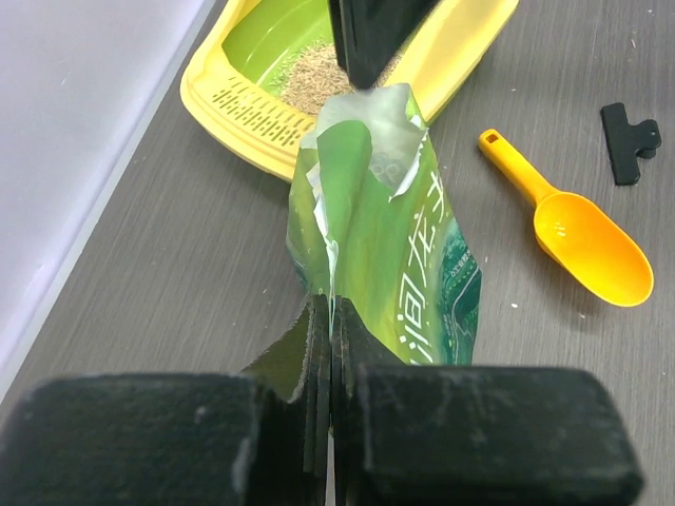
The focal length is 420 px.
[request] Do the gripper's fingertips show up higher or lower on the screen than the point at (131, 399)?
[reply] higher
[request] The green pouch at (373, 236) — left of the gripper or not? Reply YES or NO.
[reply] NO
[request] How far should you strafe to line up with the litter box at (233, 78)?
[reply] left by 11.0 centimeters
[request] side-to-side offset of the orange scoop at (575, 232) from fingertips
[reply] right by 23.5 centimeters
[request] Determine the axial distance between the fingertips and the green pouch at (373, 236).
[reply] about 4.9 centimeters
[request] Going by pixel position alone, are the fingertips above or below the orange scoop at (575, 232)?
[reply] below
